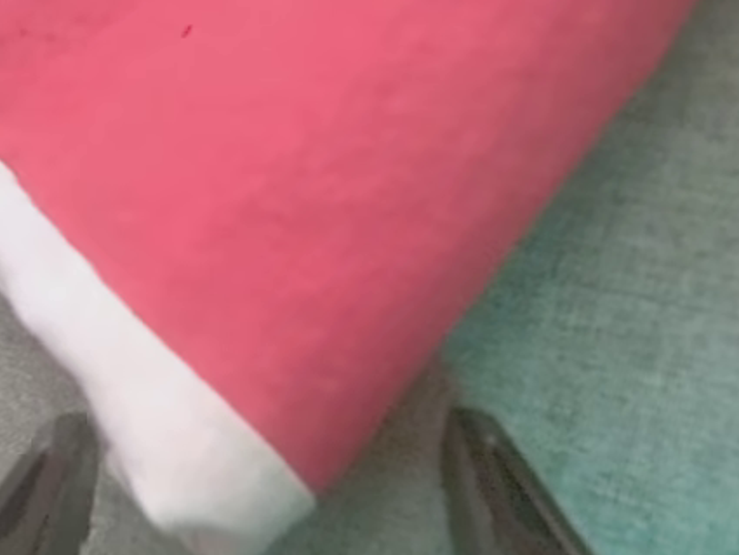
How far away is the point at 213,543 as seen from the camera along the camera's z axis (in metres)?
0.089

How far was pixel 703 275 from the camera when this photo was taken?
0.357ft

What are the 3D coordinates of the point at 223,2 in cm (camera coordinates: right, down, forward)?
(-2.1, -3.8, 12.3)

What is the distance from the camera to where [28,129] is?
0.125m

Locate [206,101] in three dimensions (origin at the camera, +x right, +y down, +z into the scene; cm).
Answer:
(-2.1, -2.3, 11.3)

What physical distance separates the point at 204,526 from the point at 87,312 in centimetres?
3.2

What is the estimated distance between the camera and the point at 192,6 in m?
0.126

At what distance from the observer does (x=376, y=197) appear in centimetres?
9.9

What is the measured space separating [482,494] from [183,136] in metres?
0.058

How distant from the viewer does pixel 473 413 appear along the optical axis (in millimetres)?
104

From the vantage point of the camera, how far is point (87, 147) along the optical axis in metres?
0.117

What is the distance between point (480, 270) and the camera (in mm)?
103

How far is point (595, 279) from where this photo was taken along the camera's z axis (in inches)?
4.37

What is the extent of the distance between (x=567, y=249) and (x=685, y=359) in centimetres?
2.0

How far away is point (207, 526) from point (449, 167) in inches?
1.89

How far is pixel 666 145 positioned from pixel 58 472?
87mm

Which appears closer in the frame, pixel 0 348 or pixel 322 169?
pixel 322 169

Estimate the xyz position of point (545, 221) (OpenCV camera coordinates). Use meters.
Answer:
(0.022, -0.007, 0.116)
